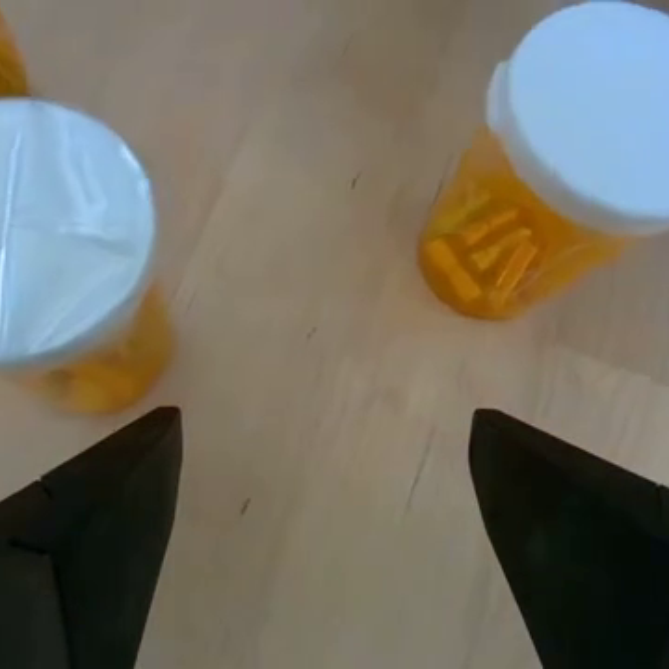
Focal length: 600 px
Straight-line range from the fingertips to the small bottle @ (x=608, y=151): 2.8in.
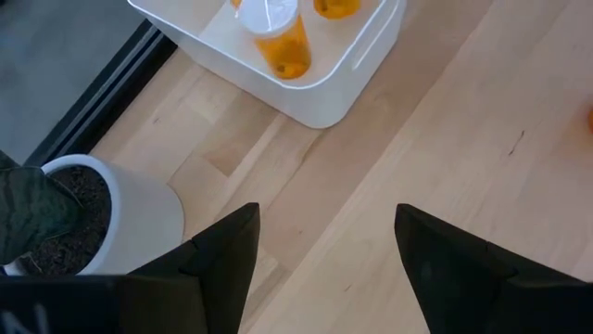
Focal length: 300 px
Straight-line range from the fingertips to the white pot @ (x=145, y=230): 6.3in.
